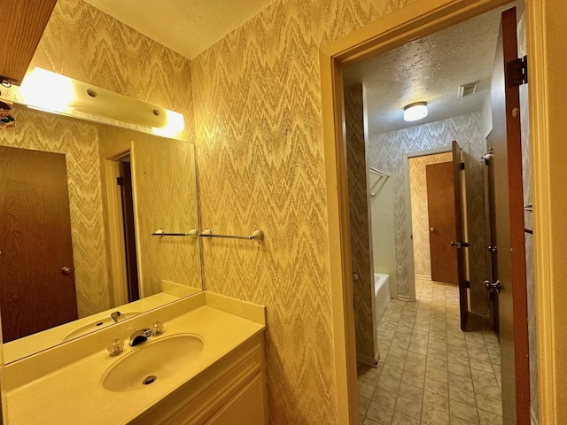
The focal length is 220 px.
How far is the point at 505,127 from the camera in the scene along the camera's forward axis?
2.73ft

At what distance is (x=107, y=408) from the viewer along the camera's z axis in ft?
2.37

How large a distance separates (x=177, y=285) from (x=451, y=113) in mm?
3389

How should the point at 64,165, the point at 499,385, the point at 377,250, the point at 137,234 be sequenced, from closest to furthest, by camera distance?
the point at 64,165 → the point at 137,234 → the point at 499,385 → the point at 377,250

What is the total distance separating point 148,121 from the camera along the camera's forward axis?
1.27 m

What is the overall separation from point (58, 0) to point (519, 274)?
2168 mm

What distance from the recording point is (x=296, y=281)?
43.7 inches

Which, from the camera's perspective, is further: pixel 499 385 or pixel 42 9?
pixel 499 385

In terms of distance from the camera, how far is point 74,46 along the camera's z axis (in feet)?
3.41

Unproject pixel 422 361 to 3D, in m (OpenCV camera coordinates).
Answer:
(1.22, 1.31, 1.94)

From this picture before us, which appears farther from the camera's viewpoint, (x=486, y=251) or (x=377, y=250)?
(x=377, y=250)

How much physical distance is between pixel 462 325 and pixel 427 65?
2.51 m

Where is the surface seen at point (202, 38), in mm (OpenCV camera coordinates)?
(-480, -1031, 1312)

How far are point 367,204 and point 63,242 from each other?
2.06 m

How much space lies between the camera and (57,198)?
38.5 inches

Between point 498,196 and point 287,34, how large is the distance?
1.30m

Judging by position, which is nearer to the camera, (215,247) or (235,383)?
(235,383)

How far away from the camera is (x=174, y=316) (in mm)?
1327

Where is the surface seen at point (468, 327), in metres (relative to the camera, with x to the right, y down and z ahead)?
(2.01, 1.25, 2.41)

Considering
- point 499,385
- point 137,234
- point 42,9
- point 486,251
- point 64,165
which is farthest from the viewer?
point 486,251

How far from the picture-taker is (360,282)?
6.67ft

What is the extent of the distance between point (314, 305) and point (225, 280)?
0.62m

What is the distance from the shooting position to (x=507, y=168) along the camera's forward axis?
0.82 meters
